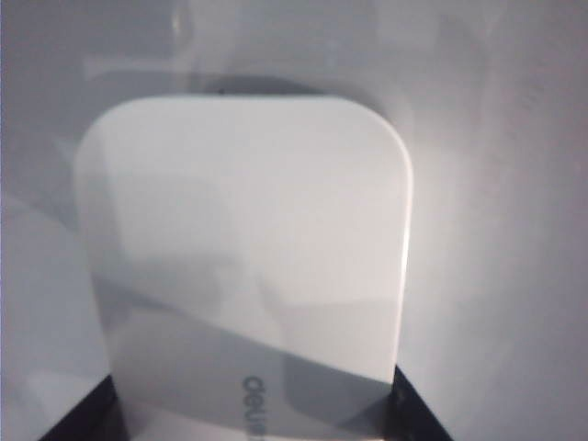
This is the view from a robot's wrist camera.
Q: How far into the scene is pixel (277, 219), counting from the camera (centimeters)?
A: ~8.1 cm
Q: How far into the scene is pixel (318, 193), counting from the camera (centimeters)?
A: ~8.0 cm
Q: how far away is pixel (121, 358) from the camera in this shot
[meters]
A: ~0.089 m
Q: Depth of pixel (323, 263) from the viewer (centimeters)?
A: ~8.4 cm
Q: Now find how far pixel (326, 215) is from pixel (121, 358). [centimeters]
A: ~5.3 cm
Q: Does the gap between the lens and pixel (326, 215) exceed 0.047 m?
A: Yep
